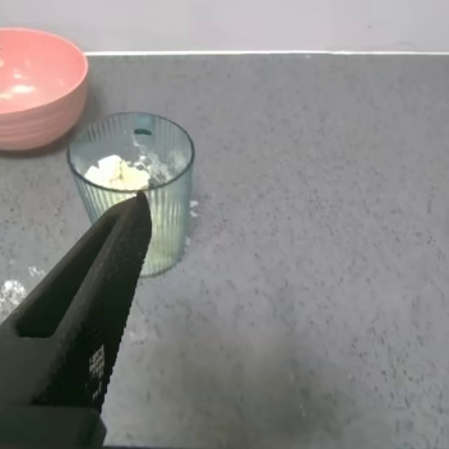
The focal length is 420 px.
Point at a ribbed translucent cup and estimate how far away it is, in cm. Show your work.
Pixel: (137, 135)
Edges: (112, 114), (176, 262)
Span in the image = √((176 - 112)² + (262 - 114)²) = 161 px
Real span ≈ 12.8 cm
Depth = focal length × real span / span in the image = 420 × 12.8 / 161 = 33.4 cm
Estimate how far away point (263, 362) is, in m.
0.315
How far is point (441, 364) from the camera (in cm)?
33.3
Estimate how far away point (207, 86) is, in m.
0.538
